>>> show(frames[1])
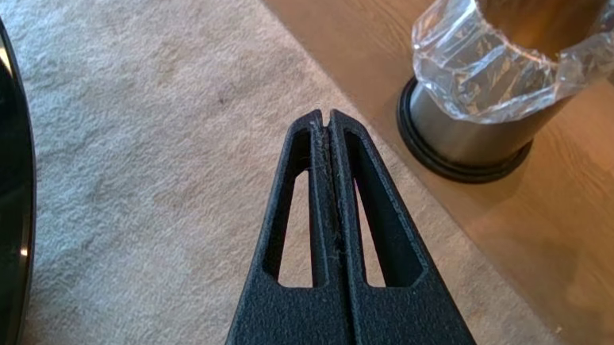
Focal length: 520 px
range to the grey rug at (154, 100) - 86.7 centimetres
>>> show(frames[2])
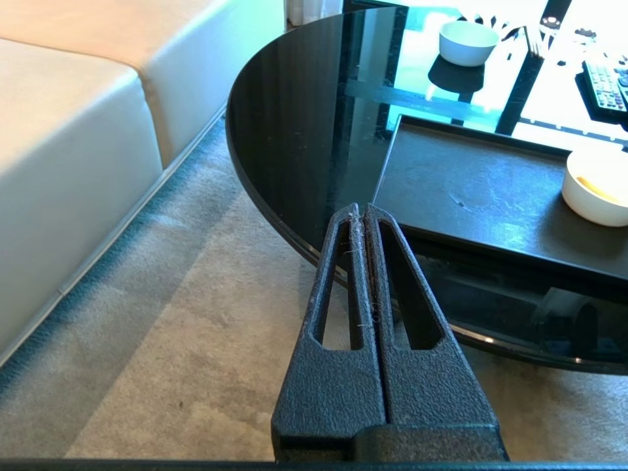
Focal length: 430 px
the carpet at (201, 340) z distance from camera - 89.1 centimetres
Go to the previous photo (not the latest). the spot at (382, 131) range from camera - 88.8 centimetres
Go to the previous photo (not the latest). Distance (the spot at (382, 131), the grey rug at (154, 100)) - 39.1 centimetres
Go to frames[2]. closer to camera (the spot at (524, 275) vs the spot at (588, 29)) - the spot at (524, 275)
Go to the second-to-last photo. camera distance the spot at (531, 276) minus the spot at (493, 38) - 21.5 centimetres
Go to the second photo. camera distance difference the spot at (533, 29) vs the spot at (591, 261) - 50.2 centimetres
